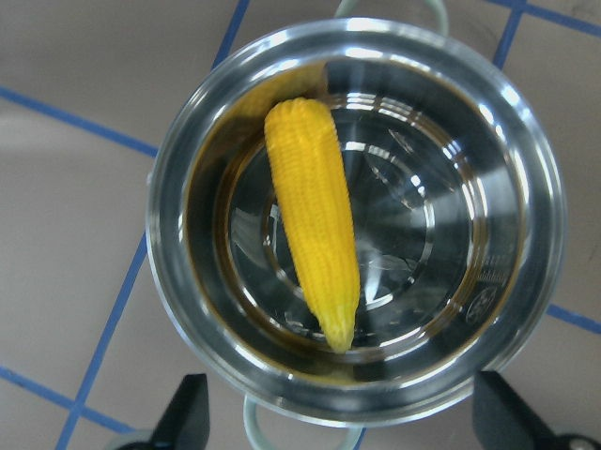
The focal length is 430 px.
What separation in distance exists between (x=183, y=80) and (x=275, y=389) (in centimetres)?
28.6

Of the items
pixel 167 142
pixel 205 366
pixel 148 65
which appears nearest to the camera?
pixel 167 142

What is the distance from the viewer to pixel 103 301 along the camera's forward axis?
0.391 metres

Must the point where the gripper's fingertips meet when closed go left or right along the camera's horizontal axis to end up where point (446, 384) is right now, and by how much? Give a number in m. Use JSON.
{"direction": "right", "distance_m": 0.069}

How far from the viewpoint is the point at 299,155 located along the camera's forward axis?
29.2 cm

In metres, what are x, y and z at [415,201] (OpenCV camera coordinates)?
(0.086, -0.018, 0.338)

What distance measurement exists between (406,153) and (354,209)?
5.9 centimetres

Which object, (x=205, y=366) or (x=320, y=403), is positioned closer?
(x=320, y=403)

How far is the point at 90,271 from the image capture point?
0.394 meters

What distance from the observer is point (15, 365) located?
0.394m

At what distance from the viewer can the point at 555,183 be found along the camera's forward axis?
0.237 meters

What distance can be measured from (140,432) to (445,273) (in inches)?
11.52

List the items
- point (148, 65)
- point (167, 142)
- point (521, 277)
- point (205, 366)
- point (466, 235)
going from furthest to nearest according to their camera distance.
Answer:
point (148, 65) > point (205, 366) > point (466, 235) > point (167, 142) > point (521, 277)

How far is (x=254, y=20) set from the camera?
0.399m

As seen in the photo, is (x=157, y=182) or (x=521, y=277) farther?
(x=157, y=182)

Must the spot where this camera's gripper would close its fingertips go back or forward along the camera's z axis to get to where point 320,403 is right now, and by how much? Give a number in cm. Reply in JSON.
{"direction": "forward", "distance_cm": 10.2}

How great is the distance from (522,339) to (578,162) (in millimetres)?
198

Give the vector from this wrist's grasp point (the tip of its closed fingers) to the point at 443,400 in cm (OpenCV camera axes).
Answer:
(6.6, 4.0, 8.1)

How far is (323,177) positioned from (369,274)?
0.315ft

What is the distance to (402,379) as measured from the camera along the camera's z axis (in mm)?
262

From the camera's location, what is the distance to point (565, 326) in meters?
0.353

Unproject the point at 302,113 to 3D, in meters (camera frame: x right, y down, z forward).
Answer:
(-0.001, -0.074, 0.289)

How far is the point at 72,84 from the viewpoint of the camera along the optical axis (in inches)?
16.15

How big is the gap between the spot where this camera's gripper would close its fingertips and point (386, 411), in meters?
0.110

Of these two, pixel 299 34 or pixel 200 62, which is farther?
pixel 200 62

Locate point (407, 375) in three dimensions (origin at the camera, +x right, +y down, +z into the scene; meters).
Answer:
(0.063, 0.092, 0.265)

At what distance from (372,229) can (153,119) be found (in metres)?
0.225
